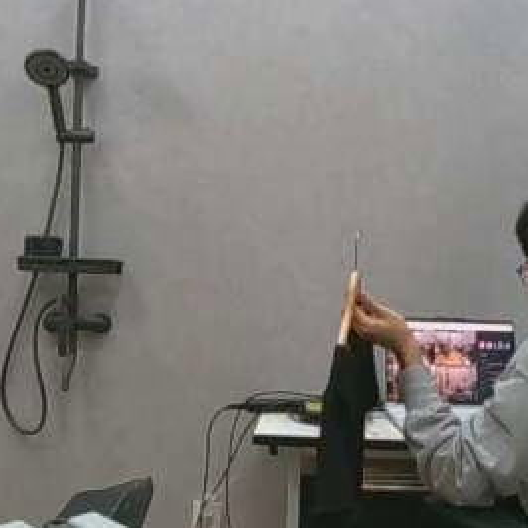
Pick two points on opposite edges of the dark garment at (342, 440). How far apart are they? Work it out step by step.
Actual size ≈ 28.9 cm
Endpoints: (329, 513), (361, 341)
Size in the image = √((361 - 329)² + (513 - 341)²) = 175 px
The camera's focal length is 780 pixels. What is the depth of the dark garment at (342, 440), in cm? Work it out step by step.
Depth = focal length · actual size / size in the image = 780 · 28.9 / 175 = 128.8 cm
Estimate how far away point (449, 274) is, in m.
2.22
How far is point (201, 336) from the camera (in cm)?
224.8
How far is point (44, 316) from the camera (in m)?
2.22
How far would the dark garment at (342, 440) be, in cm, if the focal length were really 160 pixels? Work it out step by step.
Depth = focal length · actual size / size in the image = 160 · 28.9 / 175 = 26.4 cm
